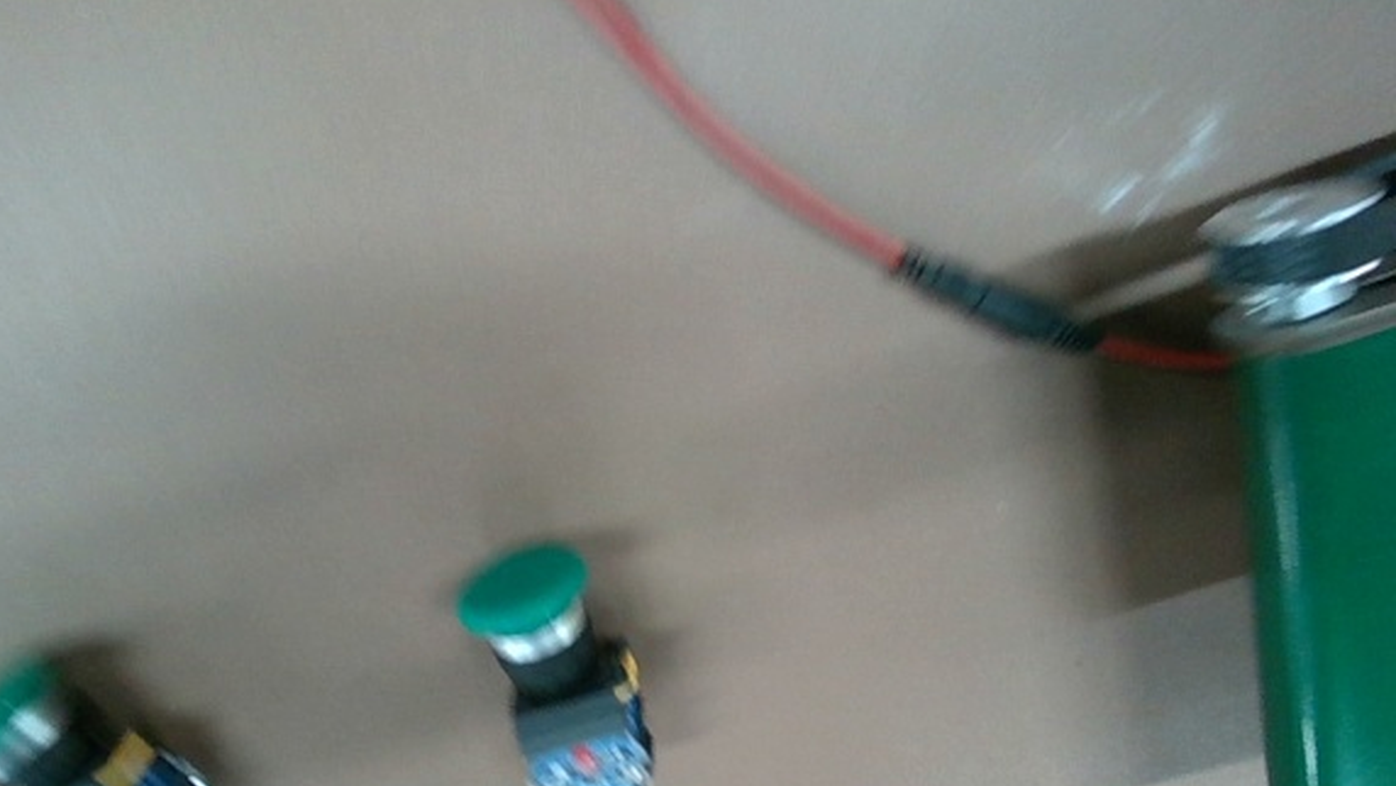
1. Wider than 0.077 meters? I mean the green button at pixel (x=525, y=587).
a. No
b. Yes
a
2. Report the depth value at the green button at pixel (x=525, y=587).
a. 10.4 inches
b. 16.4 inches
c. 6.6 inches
a
